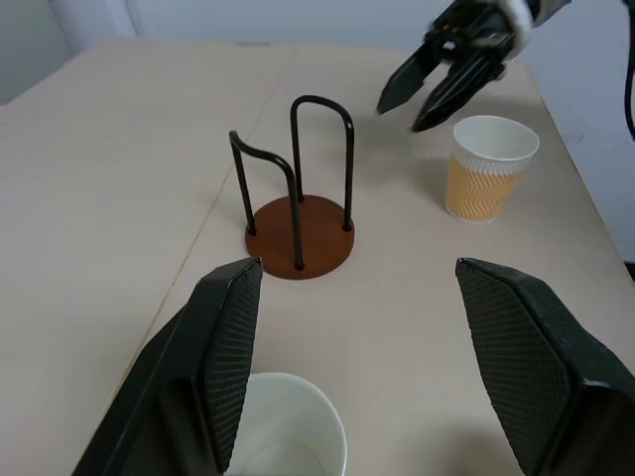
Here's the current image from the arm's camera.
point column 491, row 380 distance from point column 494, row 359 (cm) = 0.5
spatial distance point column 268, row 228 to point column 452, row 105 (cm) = 19.3
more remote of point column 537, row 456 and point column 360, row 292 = point column 360, row 292
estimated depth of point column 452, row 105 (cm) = 30.9
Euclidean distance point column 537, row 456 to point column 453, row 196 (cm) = 33.0
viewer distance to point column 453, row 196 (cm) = 37.4
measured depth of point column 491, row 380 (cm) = 8.4
